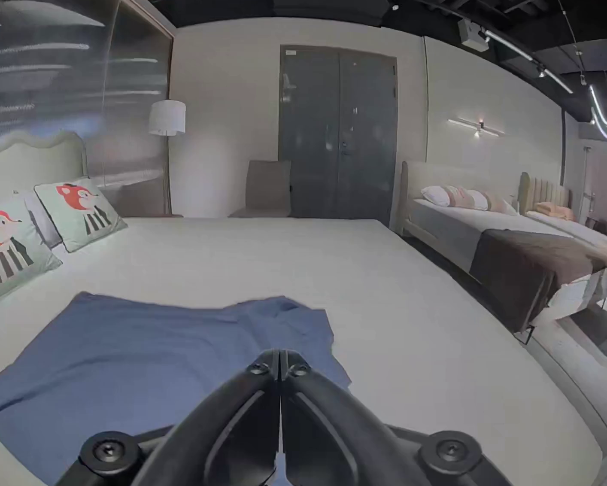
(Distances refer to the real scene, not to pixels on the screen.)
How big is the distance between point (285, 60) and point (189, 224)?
2.409m

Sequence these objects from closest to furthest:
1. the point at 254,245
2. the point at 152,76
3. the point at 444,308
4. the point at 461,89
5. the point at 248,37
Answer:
the point at 444,308, the point at 254,245, the point at 152,76, the point at 248,37, the point at 461,89

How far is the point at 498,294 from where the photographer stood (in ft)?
4.126

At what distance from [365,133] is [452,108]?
1.360m

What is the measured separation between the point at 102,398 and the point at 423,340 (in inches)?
22.65

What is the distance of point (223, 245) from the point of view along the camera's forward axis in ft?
2.939

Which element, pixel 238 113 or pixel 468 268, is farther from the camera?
pixel 238 113

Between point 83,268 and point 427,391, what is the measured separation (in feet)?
3.335

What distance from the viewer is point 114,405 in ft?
0.746

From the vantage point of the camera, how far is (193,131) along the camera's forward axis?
250.5cm

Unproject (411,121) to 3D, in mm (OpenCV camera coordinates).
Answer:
(1379, -1529, 2670)

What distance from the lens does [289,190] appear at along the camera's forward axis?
1.964 meters

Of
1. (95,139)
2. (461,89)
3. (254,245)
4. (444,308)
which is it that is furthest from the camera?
(461,89)

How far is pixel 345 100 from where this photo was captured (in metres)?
2.561

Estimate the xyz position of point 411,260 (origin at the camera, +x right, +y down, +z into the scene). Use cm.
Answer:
(38.9, 6.1, 83.0)

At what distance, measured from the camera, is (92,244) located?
83.8 centimetres

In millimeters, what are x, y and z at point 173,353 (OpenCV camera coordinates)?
(-220, 190, 349)

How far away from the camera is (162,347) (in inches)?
14.07

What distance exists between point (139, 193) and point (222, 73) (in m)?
1.692

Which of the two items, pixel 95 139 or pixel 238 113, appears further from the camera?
pixel 238 113

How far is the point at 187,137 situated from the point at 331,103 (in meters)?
1.743

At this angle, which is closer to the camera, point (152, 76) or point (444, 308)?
point (444, 308)

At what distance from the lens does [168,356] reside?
34.3cm
